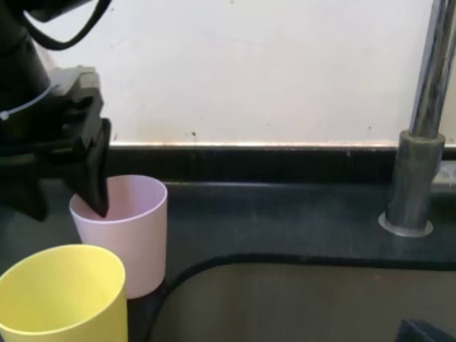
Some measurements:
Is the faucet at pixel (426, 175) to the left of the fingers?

No.

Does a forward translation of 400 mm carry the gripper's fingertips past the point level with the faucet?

Yes.

